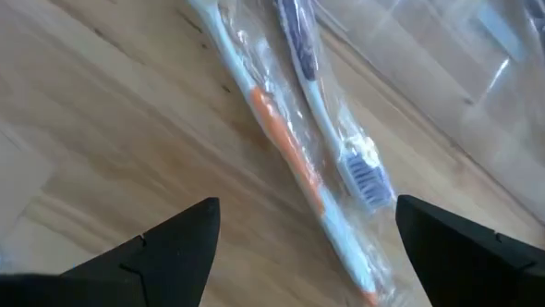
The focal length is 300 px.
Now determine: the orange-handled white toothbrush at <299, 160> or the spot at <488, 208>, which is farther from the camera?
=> That's the spot at <488, 208>.
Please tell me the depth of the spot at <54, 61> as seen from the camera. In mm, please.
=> I'd estimate 113 millimetres.
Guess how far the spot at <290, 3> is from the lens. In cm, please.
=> I'd say 12.8 centimetres.
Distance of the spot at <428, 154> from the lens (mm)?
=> I'd estimate 152 millimetres.
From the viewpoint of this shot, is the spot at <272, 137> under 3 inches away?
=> No.
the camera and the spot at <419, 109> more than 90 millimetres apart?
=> Yes.
